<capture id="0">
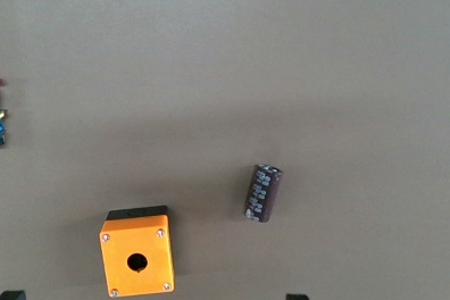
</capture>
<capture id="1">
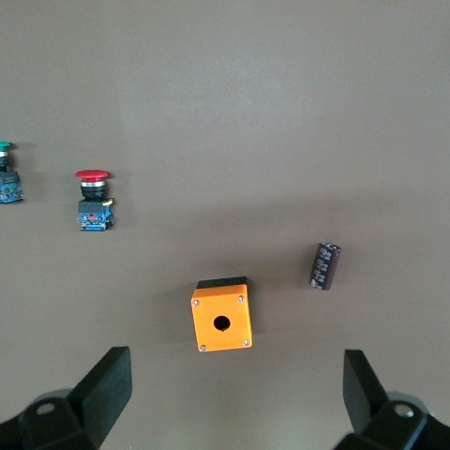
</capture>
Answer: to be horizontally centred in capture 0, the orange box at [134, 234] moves right.
